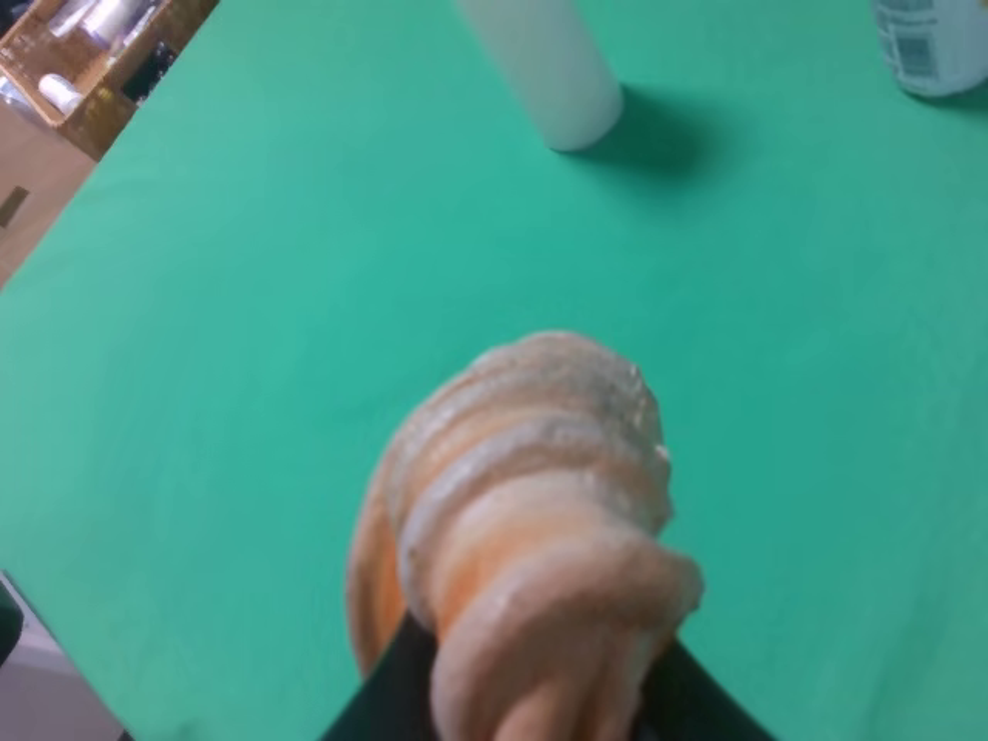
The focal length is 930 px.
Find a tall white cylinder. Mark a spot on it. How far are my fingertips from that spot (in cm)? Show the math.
Where the fingertips would meet: at (525, 615), depth ≈ 12.0 cm
Tall white cylinder: at (541, 45), depth ≈ 46.4 cm
Forward = object depth − fingertip depth = 46.4 − 12.0 = 34.4 cm
Right of the fingertips ≈ 2.1 cm
Down from the fingertips ≈ -19.5 cm
Distance = √(forward² + right² + down²) = √(34.4² + 2.1² + (-19.5)²) = 39.6 cm
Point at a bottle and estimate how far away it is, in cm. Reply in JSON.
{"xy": [934, 39], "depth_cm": 39.3}
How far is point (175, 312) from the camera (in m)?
0.64
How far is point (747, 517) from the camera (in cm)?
35.9
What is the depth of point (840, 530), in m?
0.34
